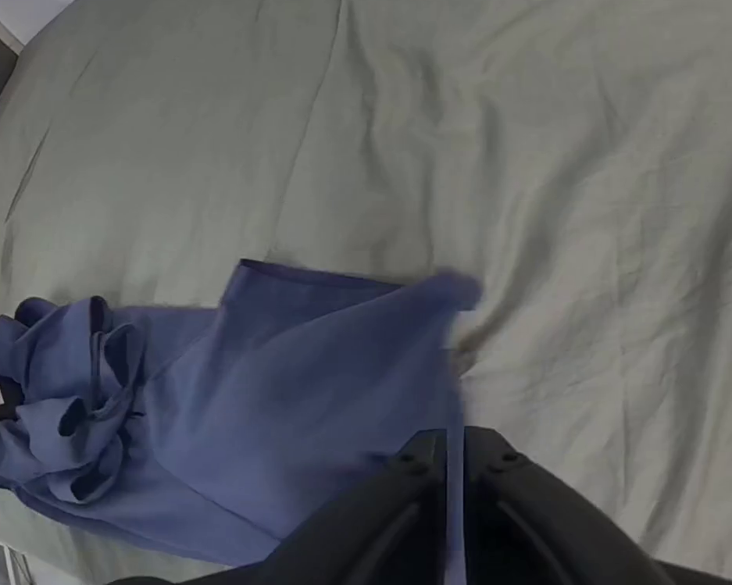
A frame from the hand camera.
Measured from the camera, the surface at (518, 429) is 21.0 cm away.
The surface at (411, 25) appears at a camera distance of 32.4 cm.
Measured point to point, the surface at (673, 440) and the surface at (387, 428) are 14.7 cm apart.
Seen from the camera, the surface at (387, 428) lies at a depth of 22.8 cm.
